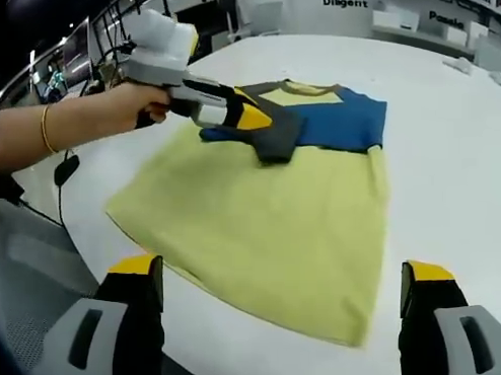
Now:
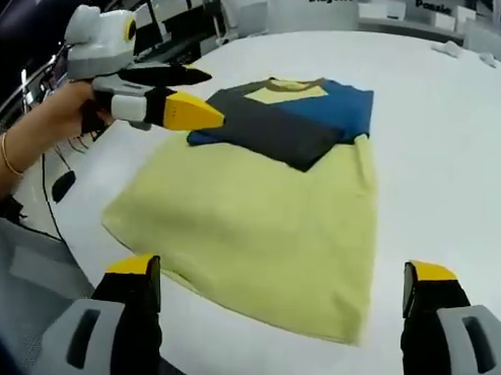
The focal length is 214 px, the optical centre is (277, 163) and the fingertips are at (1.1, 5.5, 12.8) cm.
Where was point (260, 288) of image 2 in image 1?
[267, 288]
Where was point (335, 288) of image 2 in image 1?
[341, 292]
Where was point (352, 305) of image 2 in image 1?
[357, 309]
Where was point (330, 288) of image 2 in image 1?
[336, 292]
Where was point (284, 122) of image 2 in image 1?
[299, 125]
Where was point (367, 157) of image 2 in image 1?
[380, 168]
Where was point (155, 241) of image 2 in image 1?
[161, 234]
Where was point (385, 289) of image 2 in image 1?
[389, 295]
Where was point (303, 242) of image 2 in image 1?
[312, 246]
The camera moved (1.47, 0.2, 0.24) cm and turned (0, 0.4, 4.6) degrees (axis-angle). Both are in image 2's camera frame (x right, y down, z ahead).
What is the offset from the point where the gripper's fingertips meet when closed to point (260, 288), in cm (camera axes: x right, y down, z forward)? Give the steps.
In image 1: (267, 288)
Lens distortion: too large to triangulate
Depth ≈ 16.0 cm
Right of the camera ≈ -1.5 cm
Down from the camera ≈ 10.7 cm
From the fingertips = (right, down, depth) − fingertips = (-1.5, 10.7, 16.0) − (1.1, 5.5, 12.8) = (-2.6, 5.2, 3.2) cm
Between the fingers? no
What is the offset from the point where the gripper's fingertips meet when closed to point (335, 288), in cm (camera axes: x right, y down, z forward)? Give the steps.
In image 1: (341, 292)
Lens distortion: too large to triangulate
Depth ≈ 14.8 cm
Right of the camera ≈ 4.7 cm
Down from the camera ≈ 10.2 cm
From the fingertips = (right, down, depth) − fingertips = (4.7, 10.2, 14.8) − (1.1, 5.5, 12.8) = (3.6, 4.7, 2.0) cm
Between the fingers? no
